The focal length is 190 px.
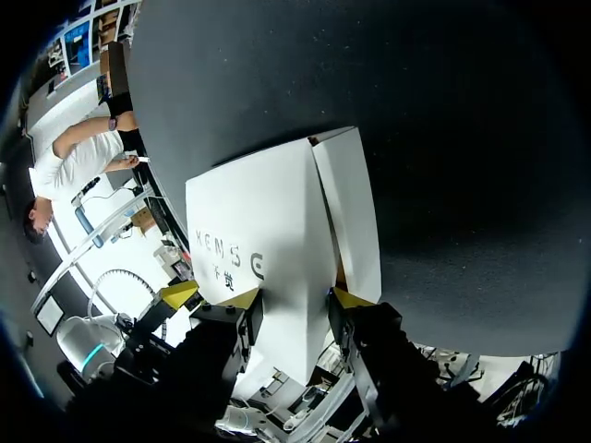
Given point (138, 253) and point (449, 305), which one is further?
point (138, 253)

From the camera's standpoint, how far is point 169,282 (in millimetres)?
2730

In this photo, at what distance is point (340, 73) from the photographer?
8.0 centimetres

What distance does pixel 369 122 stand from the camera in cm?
8.8

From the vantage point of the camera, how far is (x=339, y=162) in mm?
86

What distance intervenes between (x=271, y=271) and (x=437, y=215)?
10.1cm

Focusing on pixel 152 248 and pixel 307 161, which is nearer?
pixel 307 161

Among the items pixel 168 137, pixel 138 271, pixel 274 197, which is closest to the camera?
pixel 274 197

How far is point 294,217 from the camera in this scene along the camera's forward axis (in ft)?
0.301

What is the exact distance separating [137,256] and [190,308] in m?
1.279

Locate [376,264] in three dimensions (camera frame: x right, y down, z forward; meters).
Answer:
(0.055, 0.030, 0.128)

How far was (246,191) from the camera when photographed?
10.9 centimetres

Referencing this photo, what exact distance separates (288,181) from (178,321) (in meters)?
3.880

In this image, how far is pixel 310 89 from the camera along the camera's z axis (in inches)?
3.78

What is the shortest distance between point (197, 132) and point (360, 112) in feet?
0.680

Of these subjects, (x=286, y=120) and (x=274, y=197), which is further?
(x=286, y=120)

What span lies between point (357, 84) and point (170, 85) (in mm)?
280

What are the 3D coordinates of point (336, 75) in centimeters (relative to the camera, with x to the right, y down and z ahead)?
(2.1, -8.0, 8.2)

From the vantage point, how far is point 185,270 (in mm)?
2779

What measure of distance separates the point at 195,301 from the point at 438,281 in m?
3.394

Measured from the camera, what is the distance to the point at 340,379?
680mm

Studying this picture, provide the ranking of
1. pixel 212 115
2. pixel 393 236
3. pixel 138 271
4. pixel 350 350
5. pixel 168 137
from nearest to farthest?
pixel 350 350
pixel 393 236
pixel 212 115
pixel 168 137
pixel 138 271

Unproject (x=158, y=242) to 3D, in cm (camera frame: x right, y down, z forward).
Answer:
(-237.2, 34.3, 268.2)
